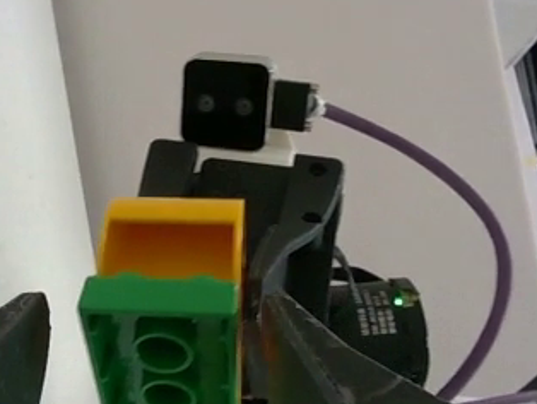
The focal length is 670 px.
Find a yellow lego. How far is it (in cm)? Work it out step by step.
Position in the image: (154, 237)
Edge pixels: (103, 233), (241, 242)
Apparent size = sqrt((241 - 103)^2 + (242 - 233)^2) = 138 px
Actual size: about 3.2 cm
Distance from the camera = focal length * actual size / apparent size = 670 * 3.2 / 138 = 15.5 cm
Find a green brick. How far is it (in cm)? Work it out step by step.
Position in the image: (161, 334)
Edge pixels: (96, 375), (238, 375)
Apparent size = 238 - 96 = 142 px
Actual size: about 3.1 cm
Distance from the camera = focal length * actual size / apparent size = 670 * 3.1 / 142 = 14.6 cm
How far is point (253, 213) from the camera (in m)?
0.266
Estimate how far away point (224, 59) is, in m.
0.307
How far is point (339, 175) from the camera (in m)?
0.271
